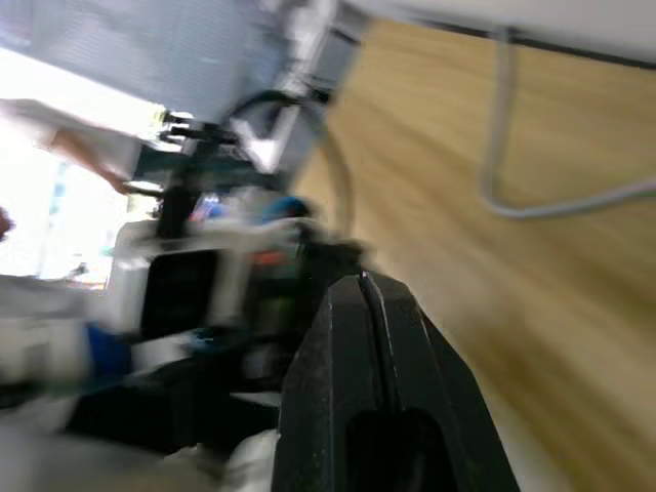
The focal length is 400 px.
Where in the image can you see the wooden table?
[574,288]

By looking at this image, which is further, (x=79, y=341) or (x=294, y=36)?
(x=294, y=36)

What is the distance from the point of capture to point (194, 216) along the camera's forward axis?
0.196 meters

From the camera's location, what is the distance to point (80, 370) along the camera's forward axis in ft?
0.913

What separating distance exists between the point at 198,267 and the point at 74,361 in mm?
164

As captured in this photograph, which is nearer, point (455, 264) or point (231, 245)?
point (231, 245)

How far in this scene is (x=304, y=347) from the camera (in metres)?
0.075

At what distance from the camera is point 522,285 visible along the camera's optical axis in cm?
28.4

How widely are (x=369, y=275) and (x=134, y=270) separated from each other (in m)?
0.122

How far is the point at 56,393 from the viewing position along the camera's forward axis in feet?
0.889

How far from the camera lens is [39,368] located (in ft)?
0.877

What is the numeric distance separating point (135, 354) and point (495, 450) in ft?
0.976

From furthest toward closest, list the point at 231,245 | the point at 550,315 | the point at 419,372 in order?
the point at 550,315, the point at 231,245, the point at 419,372

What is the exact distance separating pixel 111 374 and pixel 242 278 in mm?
165

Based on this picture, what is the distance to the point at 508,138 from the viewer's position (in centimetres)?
32.0

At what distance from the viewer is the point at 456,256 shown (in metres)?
0.342

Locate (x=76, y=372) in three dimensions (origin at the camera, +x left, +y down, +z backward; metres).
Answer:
(0.176, 0.089, -0.277)

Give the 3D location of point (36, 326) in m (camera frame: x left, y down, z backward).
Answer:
(0.207, 0.057, -0.280)
